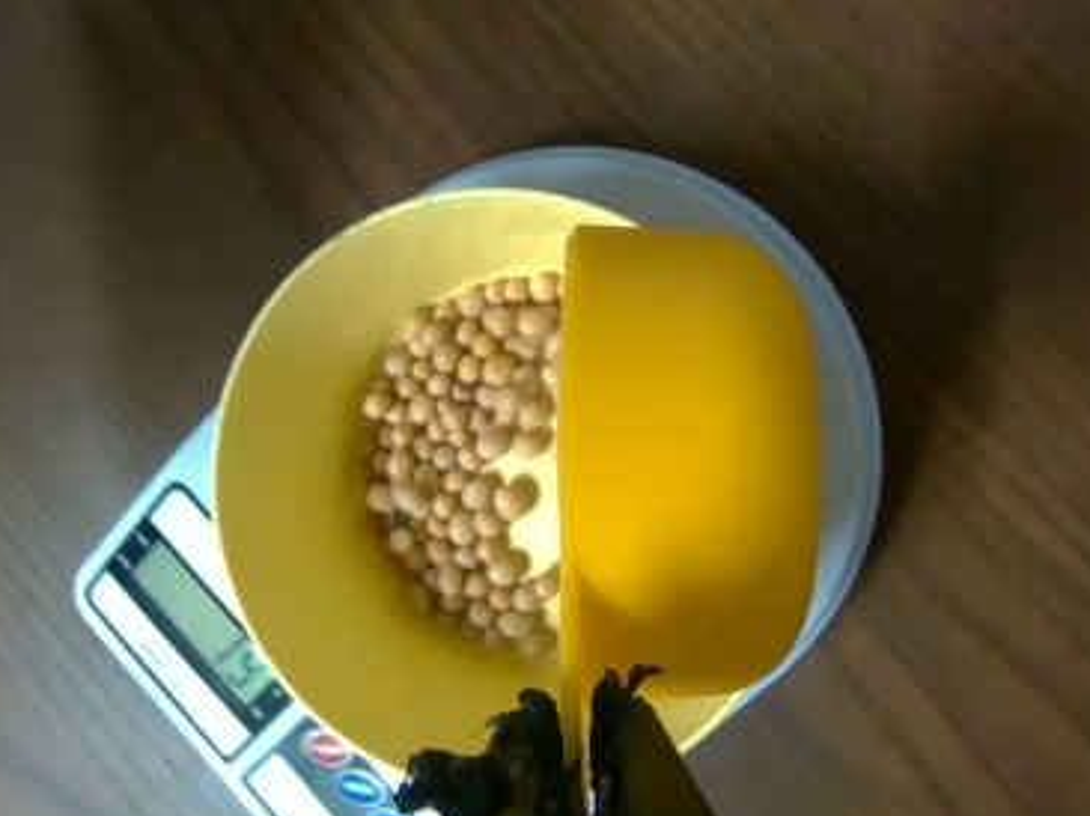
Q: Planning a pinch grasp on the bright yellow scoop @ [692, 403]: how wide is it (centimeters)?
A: around 3.3 cm
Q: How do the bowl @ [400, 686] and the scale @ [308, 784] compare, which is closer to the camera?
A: the bowl
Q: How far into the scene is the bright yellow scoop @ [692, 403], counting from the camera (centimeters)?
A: around 11.5 cm
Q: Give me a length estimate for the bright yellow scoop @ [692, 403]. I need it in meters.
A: around 0.058 m
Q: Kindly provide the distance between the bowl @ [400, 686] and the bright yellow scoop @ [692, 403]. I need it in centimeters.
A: around 12.5 cm
